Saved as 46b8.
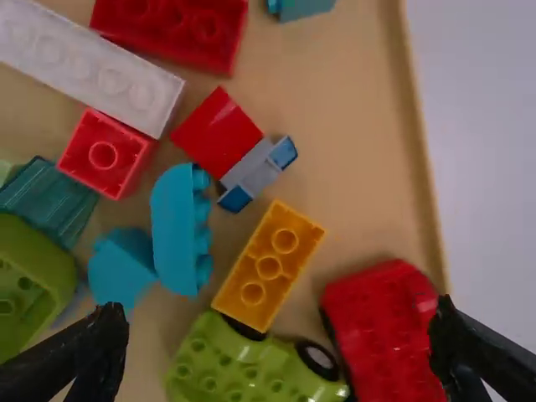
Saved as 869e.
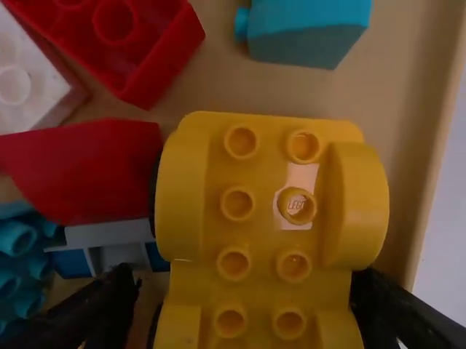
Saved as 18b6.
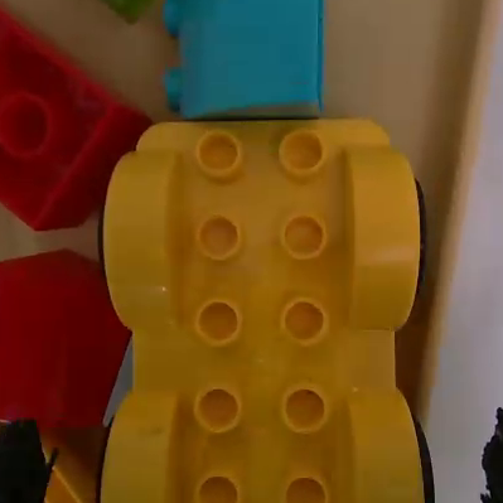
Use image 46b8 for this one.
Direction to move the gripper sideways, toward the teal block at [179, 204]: left.
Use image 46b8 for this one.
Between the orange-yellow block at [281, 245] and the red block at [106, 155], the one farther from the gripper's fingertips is the red block.
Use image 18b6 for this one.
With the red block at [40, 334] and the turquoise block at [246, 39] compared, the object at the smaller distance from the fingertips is the red block.
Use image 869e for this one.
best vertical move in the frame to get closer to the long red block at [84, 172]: up
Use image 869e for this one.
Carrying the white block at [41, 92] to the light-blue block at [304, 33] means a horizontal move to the right in the frame.
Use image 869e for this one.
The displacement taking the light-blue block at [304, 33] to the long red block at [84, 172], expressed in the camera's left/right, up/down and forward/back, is 5.8 centimetres to the left, 3.7 centimetres down and 0.1 centimetres forward.
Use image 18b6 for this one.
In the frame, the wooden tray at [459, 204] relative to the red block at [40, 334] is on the right.
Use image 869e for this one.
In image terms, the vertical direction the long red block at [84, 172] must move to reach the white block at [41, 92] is up.
